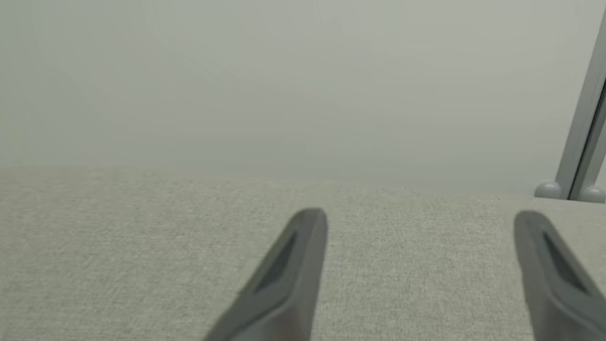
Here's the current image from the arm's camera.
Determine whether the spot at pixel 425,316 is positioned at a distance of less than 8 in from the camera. no
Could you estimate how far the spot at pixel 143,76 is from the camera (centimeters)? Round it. 75 cm
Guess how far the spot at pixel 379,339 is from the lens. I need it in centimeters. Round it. 25 cm
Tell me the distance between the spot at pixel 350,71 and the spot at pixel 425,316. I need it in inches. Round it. 18 in
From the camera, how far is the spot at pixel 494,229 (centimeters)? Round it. 35 cm
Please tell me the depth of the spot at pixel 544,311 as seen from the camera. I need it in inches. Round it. 3 in
